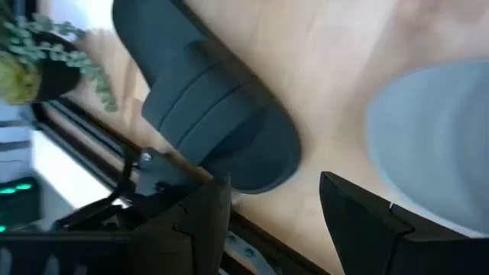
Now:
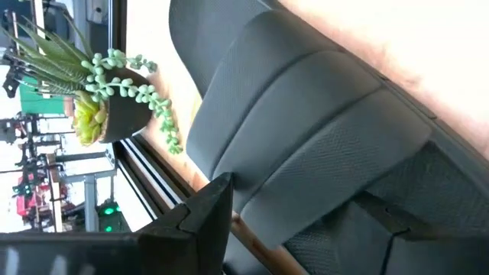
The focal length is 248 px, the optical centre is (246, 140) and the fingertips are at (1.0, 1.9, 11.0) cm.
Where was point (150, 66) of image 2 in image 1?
[79, 33]
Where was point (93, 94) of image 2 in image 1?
[21, 56]
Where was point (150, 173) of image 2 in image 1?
[84, 128]
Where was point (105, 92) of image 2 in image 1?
[36, 55]
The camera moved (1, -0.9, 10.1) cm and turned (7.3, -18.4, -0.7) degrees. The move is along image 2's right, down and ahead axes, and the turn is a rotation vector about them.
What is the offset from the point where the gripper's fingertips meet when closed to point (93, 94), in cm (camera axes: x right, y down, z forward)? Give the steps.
Match in image 1: (21, 56)
Lens distortion: small
Corrected for the turn = (21, 56) rotated by (-7.3, 18.4, 0.7) degrees = (141, 101)
Shift in x = 141 - 93 = 48 px
Pixels from centre = 141 - 246 = -105 px
Depth = (focal length * move right - pixels from centre * move ahead) / shift = (248 * 1 - (-105) * 10.1) / 48 = (248 - (-1060.5)) / 48 = 1308.5 / 48 = 27.3 cm
Right of the camera ≈ -17.1 cm
Down from the camera ≈ -5.2 cm
From the fingertips = (right, down, depth) - fingertips = (-17.1, -5.2, 27.3) - (1.0, 1.9, 11.0) = (-18.1, -7.1, 16.3) cm
Between the fingers? no
